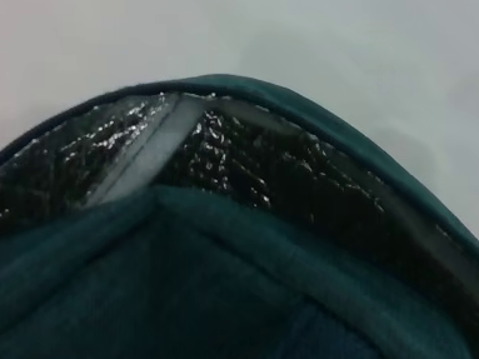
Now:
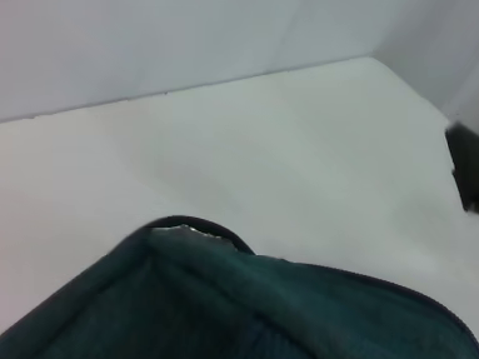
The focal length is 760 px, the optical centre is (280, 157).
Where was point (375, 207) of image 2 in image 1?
[386, 66]
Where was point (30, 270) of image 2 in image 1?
[15, 112]
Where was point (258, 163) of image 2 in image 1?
[264, 14]
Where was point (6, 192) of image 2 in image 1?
out of view
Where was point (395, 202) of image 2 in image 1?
[408, 61]
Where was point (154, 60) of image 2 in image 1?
out of view
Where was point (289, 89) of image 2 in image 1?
out of view
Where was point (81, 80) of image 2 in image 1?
out of view
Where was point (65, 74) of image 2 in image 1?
out of view
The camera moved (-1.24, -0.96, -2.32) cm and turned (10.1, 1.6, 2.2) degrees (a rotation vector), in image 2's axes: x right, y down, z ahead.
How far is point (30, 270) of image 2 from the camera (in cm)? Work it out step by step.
Same point in image 1: (15, 112)
Lens distortion: small
Corrected for the turn = (15, 112) rotated by (-10.1, -1.6, -2.2) degrees = (-10, 257)
Shift in x = -10 - 30 = -40 px
Pixels from centre = -10 - 280 = -290 px
Depth = (focal length × move right - pixels from centre × move ahead) / shift = (760 × (-1.24) - (-290) × (-2.32)) / (-40) = (-942.4 - 672.8) / (-40) = -1615.2 / (-40) = 40.4 cm
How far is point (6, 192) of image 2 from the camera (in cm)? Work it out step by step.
Same point in image 1: out of view, so can't triangulate
Depth by eye ≈ 44.6 cm
